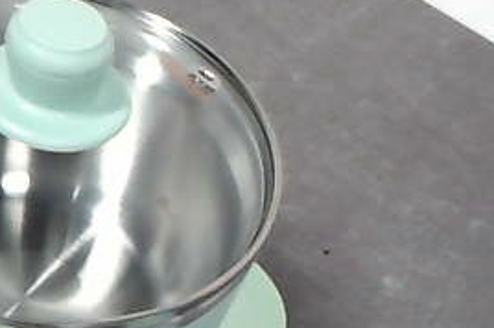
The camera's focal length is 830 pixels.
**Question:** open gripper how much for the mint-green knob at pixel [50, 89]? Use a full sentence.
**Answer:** Side to side, the width of the mint-green knob at pixel [50, 89] is about 1.6in.

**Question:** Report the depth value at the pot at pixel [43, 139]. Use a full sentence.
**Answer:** The depth of the pot at pixel [43, 139] is 9.6in.

